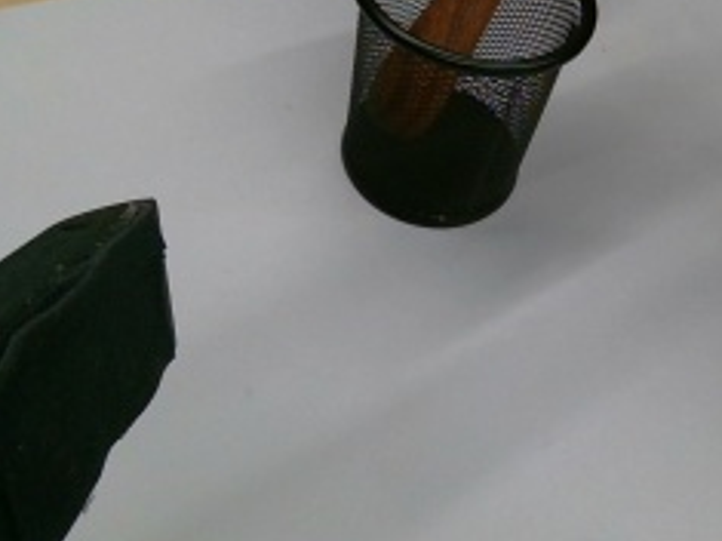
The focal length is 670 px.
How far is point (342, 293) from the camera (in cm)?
26.7
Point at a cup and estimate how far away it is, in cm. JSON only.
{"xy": [434, 176], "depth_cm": 26.9}
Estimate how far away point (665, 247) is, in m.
0.312
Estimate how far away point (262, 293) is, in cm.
26.1
